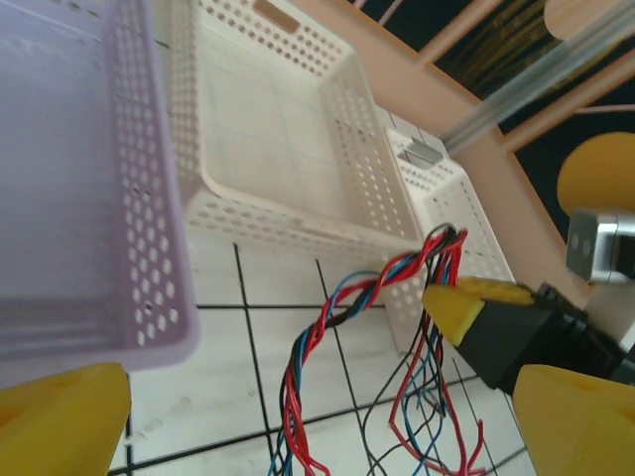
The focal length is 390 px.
Input: Going 80 centimeters along the direction the fingers point: short of the white basket at (x=288, y=166) still?
Output: No.
Input: The lilac basket at (x=95, y=287): still ahead of the fingertips after they advance 20 centimeters in the direction they face?
Output: No.
Input: Please say if the lilac basket at (x=95, y=287) is on the left or right of the tool.
Output: That's left.
Input: Which way should the end effector shift to line up with the white basket at (x=288, y=166), left or right?
Output: Hmm, left.
